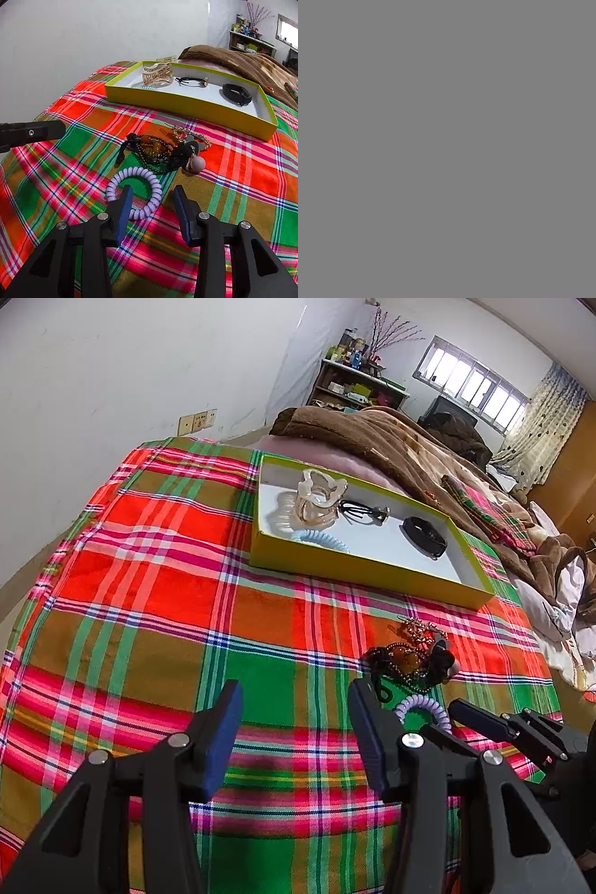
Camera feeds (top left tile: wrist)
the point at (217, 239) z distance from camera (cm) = 5.3
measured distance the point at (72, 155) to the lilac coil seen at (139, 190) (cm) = 10.2
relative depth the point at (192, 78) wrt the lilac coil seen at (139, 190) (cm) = 13.6
